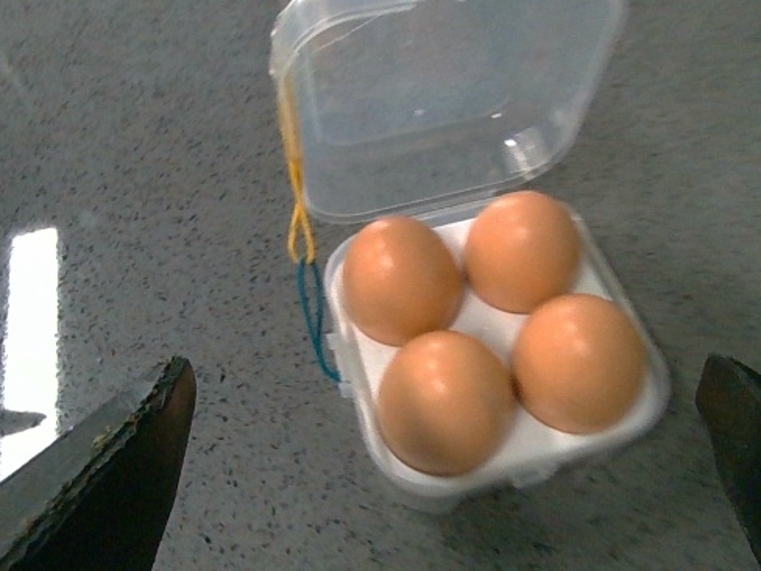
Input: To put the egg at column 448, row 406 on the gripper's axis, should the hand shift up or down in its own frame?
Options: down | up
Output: down
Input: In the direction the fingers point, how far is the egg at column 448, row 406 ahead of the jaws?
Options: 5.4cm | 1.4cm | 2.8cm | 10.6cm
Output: 5.4cm
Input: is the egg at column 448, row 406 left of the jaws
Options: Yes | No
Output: No
